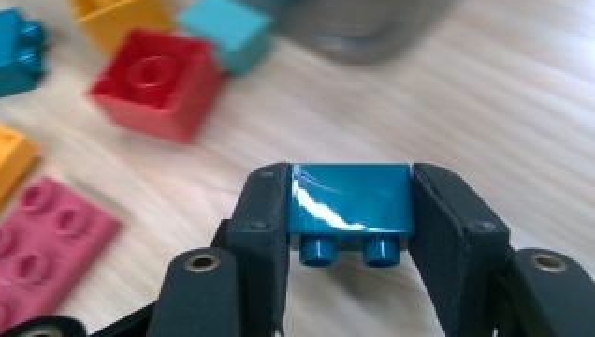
- How much distance separates the camera from the spot at (171, 107)?
- 12.9 cm
- From this vantage point, how far off is the teal brick located at (348, 197)?
- 8.5 cm
- Which of the spot at (19, 268) or the spot at (257, 21) is the shorter distance from the camera?
- the spot at (19, 268)
- As seen in the photo, which lies farther from the camera: the spot at (588, 167) or the spot at (466, 2)?
- the spot at (466, 2)
- How far off is the spot at (150, 259) from whoever took this picture?
- 13.0 cm
- Let me know the depth of the spot at (575, 229).
- 11.8 cm
